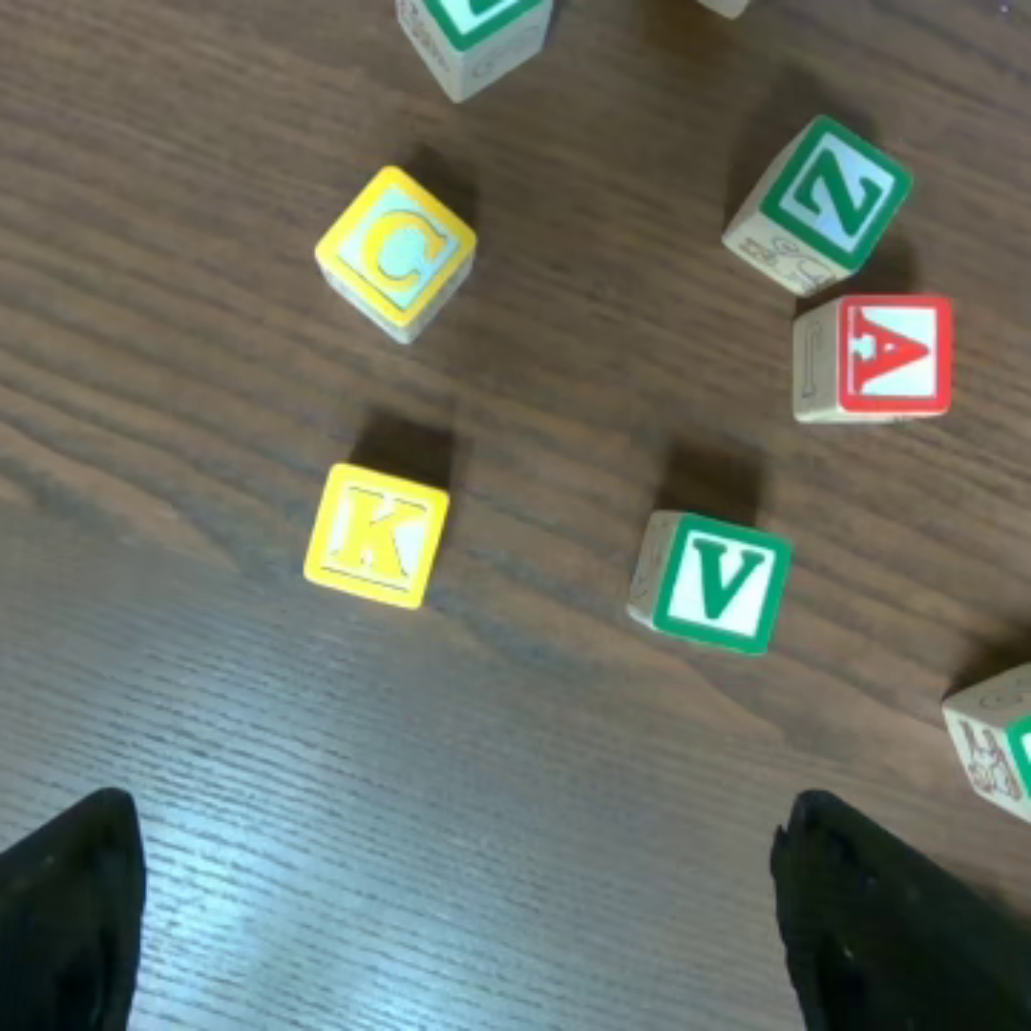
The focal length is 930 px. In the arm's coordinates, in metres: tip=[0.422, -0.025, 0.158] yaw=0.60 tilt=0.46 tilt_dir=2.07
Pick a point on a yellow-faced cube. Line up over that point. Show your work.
Yellow-faced cube: at (399, 244)
Spot straight below the gripper: (420, 642)
Offset right in the image ≈ -0.007 m
Offset up in the image ≈ 0.100 m
Image right, in the arm's axes = (cos(yaw), sin(yaw)) = (cos(0.60), sin(0.60)) = (0.825, 0.565)
Image up, in the arm's axes = (-sin(yaw), cos(yaw)) = (-0.565, 0.825)
Move = offset right · image right + offset up · image up = -0.007 · (0.825, 0.565) + 0.100 · (-0.565, 0.825) = (-0.062, 0.079) m
Target = tip + move = (0.422, -0.025) + (-0.062, 0.079) = (0.360, 0.054) m
Distance to move = √((-0.062)² + 0.079²) = 0.100 m
Lined up to begin with (within 0.02 m)? 0.100 ≥ 0.02, so no
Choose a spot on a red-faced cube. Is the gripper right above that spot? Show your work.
Red-faced cube: at (877, 342)
Spot straight below the gripper: (420, 642)
Offset right in the image ≈ 0.112 m
Offset up in the image ≈ 0.079 m
Image right, in the arm's axes = (cos(yaw), sin(yaw)) = (cos(0.60), sin(0.60)) = (0.825, 0.565)
Image up, in the arm's axes = (-sin(yaw), cos(yaw)) = (-0.565, 0.825)
Move = offset right · image right + offset up · image up = 0.112 · (0.825, 0.565) + 0.079 · (-0.565, 0.825) = (0.048, 0.128) m
Target = tip + move = (0.422, -0.025) + (0.048, 0.128) = (0.470, 0.103) m
Distance to move = √(0.048² + 0.128²) = 0.137 m
Lined up (within 0.02 m)? 0.137 ≥ 0.02, so no
